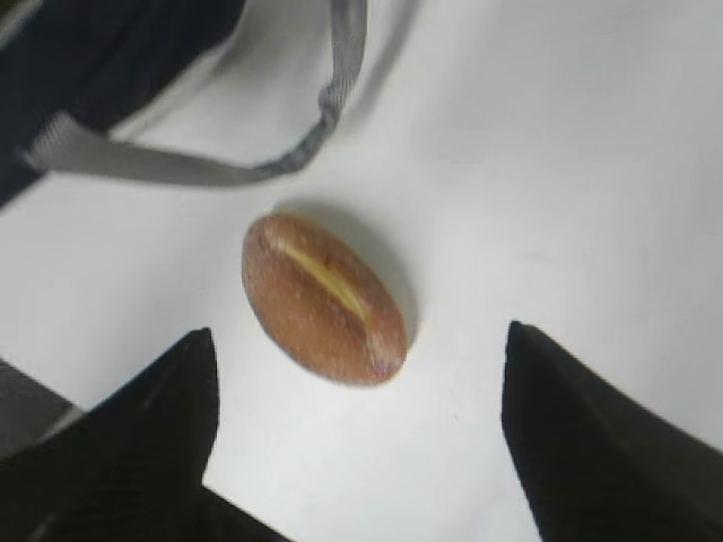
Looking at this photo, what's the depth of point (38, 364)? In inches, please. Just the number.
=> 14.9
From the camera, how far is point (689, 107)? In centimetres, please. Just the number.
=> 29.0
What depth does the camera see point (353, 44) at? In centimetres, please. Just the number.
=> 31.0
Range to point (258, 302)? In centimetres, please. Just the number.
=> 28.4
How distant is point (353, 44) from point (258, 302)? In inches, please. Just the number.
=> 6.0
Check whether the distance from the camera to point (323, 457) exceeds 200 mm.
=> Yes.
